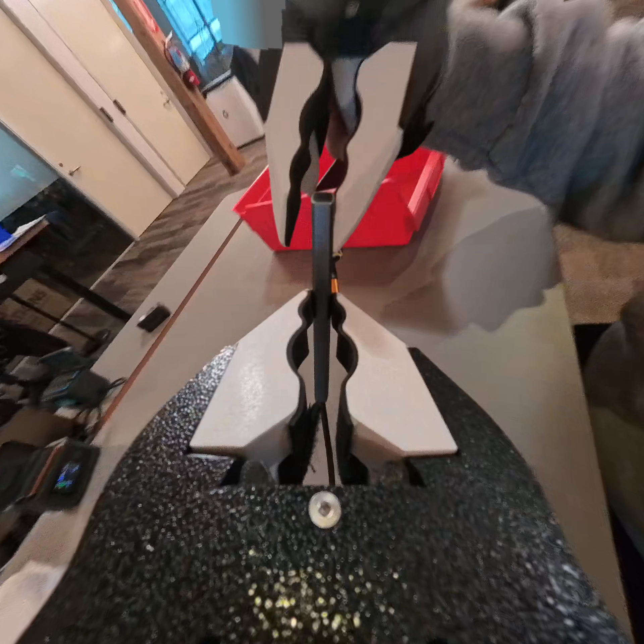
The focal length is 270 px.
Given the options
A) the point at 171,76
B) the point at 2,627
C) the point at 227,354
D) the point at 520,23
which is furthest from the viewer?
the point at 171,76

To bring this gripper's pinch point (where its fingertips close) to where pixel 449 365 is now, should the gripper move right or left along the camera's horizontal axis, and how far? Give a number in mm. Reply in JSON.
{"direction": "right", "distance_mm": 120}

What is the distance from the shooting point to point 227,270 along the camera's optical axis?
554 millimetres

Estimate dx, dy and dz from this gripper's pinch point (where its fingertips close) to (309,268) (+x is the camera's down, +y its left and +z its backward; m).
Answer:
(-0.071, 0.020, -0.287)

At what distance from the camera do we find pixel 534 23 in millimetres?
174

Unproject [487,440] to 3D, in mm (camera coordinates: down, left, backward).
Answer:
(29, -40, -66)

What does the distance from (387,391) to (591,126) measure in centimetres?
27.6

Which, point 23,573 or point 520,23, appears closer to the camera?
point 520,23

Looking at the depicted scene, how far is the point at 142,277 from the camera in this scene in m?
2.772

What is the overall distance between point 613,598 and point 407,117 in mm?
273

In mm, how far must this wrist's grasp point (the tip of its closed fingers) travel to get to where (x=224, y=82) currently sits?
4794

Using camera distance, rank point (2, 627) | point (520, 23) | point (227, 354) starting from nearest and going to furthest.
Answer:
point (227, 354) → point (520, 23) → point (2, 627)

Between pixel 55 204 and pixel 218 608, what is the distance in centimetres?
438.1

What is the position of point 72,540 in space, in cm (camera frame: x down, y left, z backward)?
(25.8, 29.4, -31.8)

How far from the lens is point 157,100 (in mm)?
3898

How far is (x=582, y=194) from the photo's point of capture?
0.242 meters

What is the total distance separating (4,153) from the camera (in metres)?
2.669

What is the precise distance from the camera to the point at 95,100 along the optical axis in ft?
10.640

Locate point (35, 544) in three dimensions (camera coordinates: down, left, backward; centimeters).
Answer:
(27.9, 35.9, -33.9)

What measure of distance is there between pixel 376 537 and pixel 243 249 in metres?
0.592

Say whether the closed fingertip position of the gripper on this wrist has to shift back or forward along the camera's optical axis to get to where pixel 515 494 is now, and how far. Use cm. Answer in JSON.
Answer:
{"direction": "back", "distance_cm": 9.6}

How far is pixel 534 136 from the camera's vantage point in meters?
0.212

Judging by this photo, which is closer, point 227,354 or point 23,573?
point 227,354

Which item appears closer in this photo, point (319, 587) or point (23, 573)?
point (319, 587)

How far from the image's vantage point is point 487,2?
0.500 m

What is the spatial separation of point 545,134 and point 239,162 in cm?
395.7

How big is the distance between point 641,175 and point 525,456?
0.240 m
